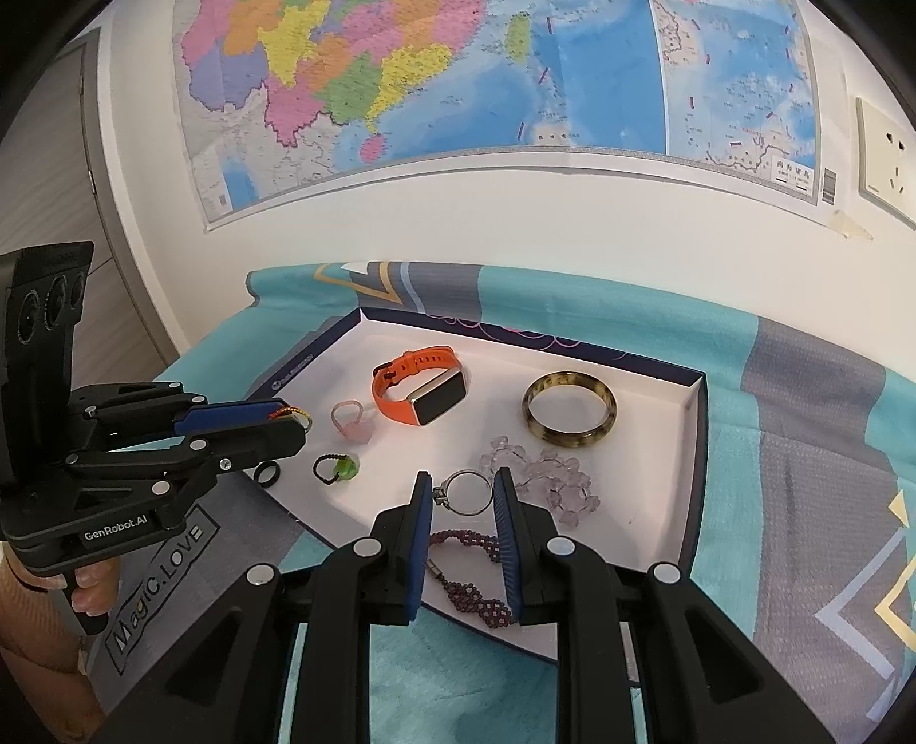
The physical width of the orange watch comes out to 6.3 cm.
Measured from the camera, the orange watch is 22.8 cm away.
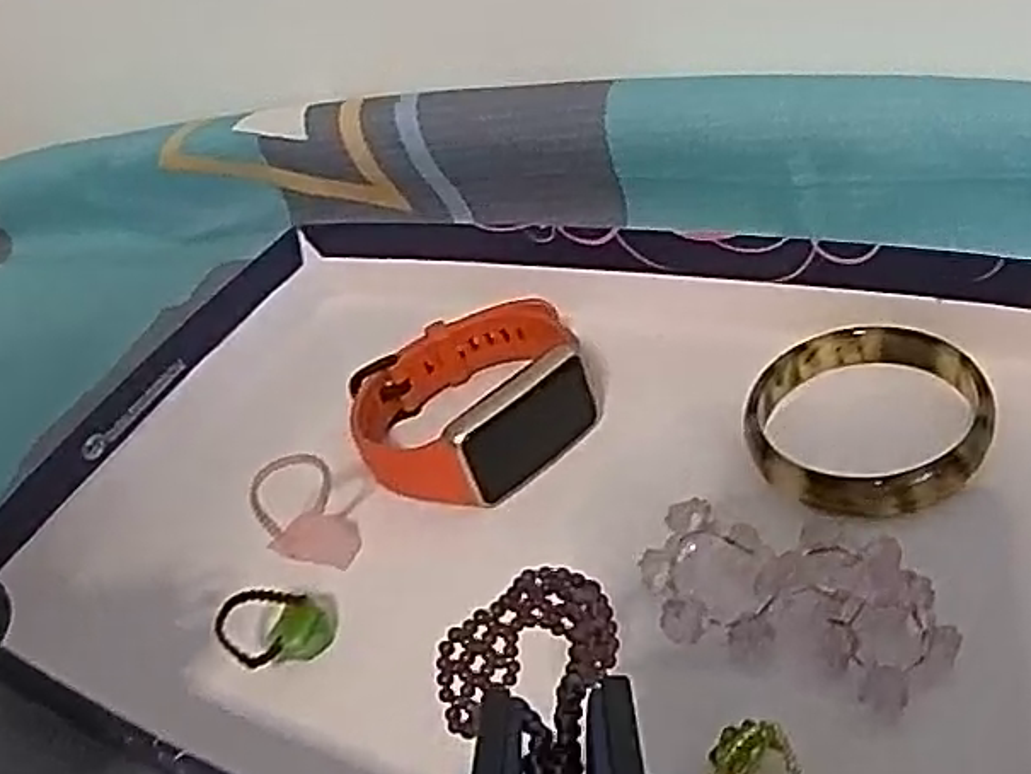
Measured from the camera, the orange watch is 26.1 cm away.
